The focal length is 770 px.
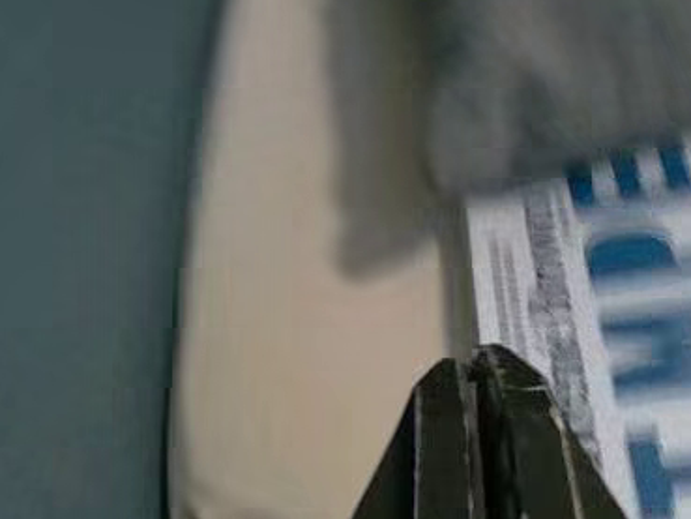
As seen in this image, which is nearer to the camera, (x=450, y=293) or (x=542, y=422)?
(x=542, y=422)

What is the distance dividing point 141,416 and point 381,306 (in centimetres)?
8.5

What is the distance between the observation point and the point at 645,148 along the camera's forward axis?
240 millimetres

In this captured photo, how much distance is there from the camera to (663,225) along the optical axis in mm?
225

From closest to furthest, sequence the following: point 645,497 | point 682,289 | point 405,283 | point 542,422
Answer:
point 542,422 → point 645,497 → point 682,289 → point 405,283

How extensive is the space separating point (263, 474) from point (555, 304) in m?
0.099

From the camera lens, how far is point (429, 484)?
7.7 centimetres

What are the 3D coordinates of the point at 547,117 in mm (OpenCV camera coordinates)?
(57, -40, 215)

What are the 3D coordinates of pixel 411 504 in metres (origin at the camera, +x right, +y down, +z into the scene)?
(0.007, 0.025, 0.077)

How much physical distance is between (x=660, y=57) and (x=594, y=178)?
0.154ft

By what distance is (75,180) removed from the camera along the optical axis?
0.234m

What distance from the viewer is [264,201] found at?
28.5cm

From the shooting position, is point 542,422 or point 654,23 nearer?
point 542,422

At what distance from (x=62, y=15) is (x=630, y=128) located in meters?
0.173

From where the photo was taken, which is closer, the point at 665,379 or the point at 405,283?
the point at 665,379

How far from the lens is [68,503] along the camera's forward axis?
0.208m

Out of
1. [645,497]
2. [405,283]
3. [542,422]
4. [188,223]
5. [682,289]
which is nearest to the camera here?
[542,422]

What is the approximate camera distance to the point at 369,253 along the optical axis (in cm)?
25.5

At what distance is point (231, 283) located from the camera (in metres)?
0.266

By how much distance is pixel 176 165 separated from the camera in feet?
0.992

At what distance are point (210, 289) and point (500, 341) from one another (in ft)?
0.345

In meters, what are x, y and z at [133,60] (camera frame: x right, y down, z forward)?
(-0.074, -0.069, 0.280)

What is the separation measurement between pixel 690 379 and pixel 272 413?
12.0 cm
